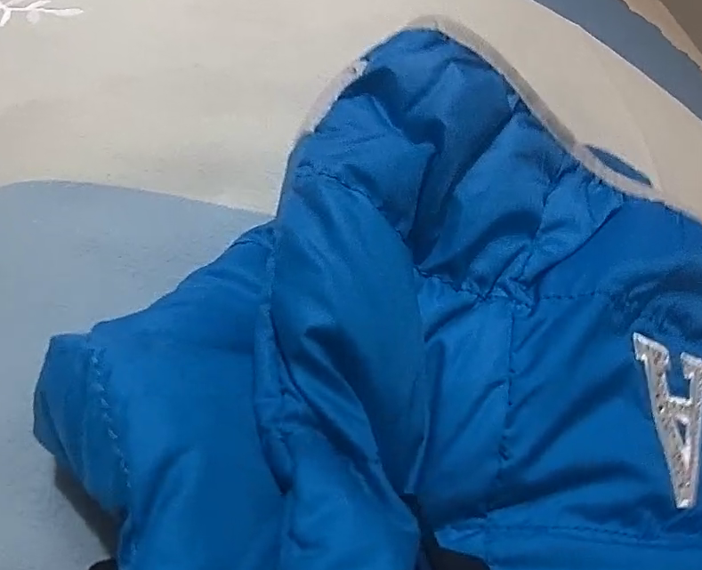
Operator: Can you tell how much farther the camera is from pixel (138,52) than from pixel (372,198) in centimetres?
Robot: 8.1 cm
Operator: Can you tell how much farther the camera is from pixel (617,82) than from pixel (614,254) in centimetres?
Robot: 24.6 cm
Operator: Can you tell how much farther the camera is from pixel (141,11) than from pixel (581,533) in centimetres?
Robot: 9.8 cm
Operator: Estimate how far from the lens pixel (552,430) is. I need it in centimetres.
Robot: 13.8 cm
Operator: how far pixel (552,430) from pixel (141,11)
I need it in centimetres.
Robot: 24.9 cm
Operator: Next, the distance between pixel (372,198) and pixel (617,82). I need it in centimetres.
Robot: 39.6 cm
